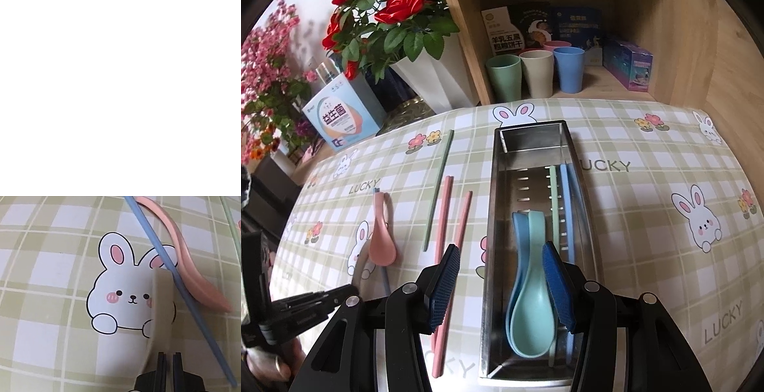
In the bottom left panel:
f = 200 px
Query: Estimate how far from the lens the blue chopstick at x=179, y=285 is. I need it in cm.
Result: The camera is 16.4 centimeters from the blue chopstick at x=179, y=285.
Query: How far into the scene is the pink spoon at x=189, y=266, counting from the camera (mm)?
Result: I'd say 167 millimeters.
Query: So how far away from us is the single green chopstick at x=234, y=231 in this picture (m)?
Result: 0.198 meters from the camera.
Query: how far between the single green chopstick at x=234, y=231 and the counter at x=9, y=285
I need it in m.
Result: Best guess: 0.243 meters.
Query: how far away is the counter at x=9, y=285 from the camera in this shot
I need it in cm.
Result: Looks like 15.1 centimeters.
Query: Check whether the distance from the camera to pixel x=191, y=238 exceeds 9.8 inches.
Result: No
